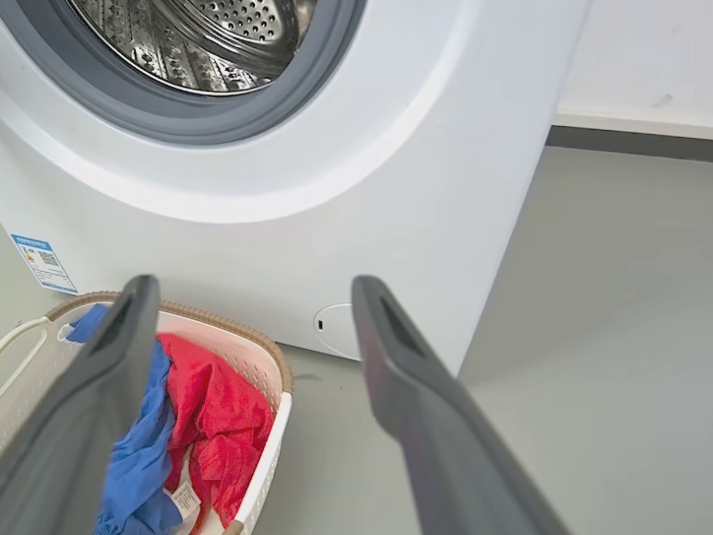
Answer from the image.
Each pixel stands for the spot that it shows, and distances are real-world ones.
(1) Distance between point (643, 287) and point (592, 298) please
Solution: 3.1 inches
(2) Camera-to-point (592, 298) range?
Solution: 30.1 inches
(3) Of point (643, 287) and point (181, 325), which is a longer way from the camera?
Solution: Point (643, 287)
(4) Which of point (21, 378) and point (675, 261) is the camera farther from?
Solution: Point (675, 261)
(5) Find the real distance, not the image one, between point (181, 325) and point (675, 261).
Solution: 28.5 inches
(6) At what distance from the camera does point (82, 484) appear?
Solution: 2.5 inches
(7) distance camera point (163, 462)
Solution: 17.2 inches
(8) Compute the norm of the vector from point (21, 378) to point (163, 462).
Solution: 7.4 inches
